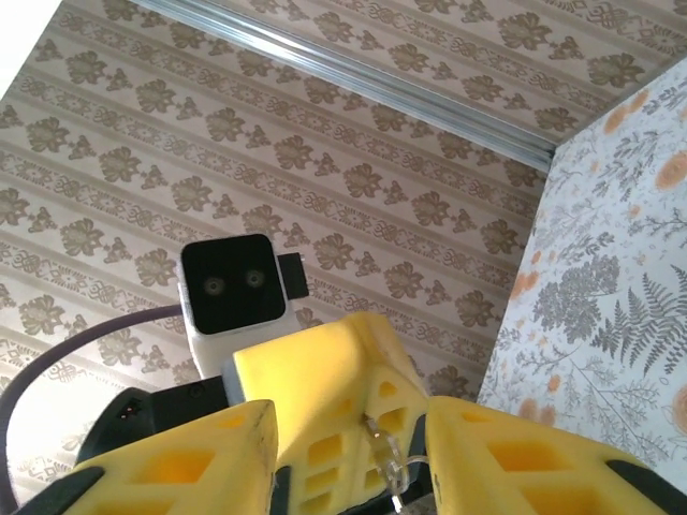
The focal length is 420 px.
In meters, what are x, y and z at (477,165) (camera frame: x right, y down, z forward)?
(0.246, -0.173, 0.790)

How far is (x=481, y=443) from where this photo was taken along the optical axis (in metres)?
0.069

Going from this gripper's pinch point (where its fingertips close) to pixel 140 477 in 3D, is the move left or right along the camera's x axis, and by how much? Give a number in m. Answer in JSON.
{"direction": "left", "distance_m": 0.033}

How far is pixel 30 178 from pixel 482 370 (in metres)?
0.852

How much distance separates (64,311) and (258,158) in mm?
416

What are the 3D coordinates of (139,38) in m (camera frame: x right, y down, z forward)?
(-0.386, -0.407, 0.770)

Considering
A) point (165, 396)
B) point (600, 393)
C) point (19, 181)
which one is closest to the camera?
point (165, 396)

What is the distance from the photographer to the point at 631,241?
1.414ft

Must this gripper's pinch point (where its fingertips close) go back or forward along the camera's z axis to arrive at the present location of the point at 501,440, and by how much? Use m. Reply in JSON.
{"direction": "back", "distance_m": 0.022}

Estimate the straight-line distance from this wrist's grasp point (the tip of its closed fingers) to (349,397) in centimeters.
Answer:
0.6

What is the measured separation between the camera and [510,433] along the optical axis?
0.235 feet

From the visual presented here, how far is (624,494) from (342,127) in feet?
2.547

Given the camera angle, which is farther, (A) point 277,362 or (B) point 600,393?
(B) point 600,393

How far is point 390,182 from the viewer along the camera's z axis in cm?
77.2

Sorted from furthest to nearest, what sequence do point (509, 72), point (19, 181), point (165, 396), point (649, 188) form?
point (19, 181) > point (509, 72) > point (649, 188) > point (165, 396)

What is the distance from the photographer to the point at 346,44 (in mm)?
735

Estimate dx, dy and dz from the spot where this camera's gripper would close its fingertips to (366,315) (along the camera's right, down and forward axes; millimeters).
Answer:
(4, -20, 17)

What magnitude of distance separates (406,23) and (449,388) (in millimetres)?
599

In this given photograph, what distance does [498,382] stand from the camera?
593mm

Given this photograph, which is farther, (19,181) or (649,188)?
(19,181)

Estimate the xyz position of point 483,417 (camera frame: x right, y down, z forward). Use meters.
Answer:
(0.026, 0.030, 0.079)

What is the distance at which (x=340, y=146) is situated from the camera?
0.775 meters

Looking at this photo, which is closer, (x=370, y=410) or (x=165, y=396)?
(x=370, y=410)

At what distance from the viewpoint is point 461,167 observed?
0.787 meters

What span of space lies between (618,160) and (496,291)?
1.016ft

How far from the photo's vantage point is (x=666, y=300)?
35.8cm

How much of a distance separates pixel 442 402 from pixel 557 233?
586 mm
